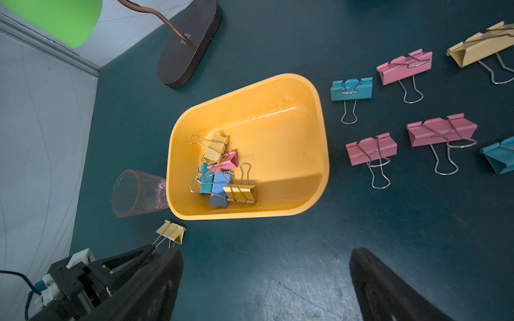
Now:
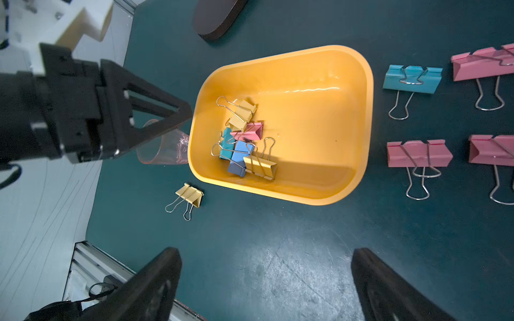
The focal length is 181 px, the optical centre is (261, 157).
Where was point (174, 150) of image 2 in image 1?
[153, 196]
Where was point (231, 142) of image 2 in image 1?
[209, 175]
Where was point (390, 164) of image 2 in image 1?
[353, 163]
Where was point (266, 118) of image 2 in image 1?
[239, 146]
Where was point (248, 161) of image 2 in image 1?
[228, 190]
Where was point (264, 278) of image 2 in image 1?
[264, 307]
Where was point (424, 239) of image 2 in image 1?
[397, 222]
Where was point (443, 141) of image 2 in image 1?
[388, 134]
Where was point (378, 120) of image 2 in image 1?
[334, 128]
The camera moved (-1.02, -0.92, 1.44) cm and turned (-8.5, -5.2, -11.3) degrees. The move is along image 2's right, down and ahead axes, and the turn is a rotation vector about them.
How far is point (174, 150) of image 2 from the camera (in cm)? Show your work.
In image 1: (153, 196)
Lens distortion: small
Corrected for the turn = (153, 196) rotated by (8.5, 5.2, 11.3) degrees = (173, 149)
Shift in x = 173 − 174 = -1 px, too small to triangulate
Depth by eye ≈ 31.9 cm
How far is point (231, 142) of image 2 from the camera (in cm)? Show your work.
In image 1: (209, 175)
Lens distortion: small
Corrected for the turn = (209, 175) rotated by (8.5, 5.2, 11.3) degrees = (226, 139)
Shift in x = 226 − 231 = -5 px, too small to triangulate
Depth by eye ≈ 29.9 cm
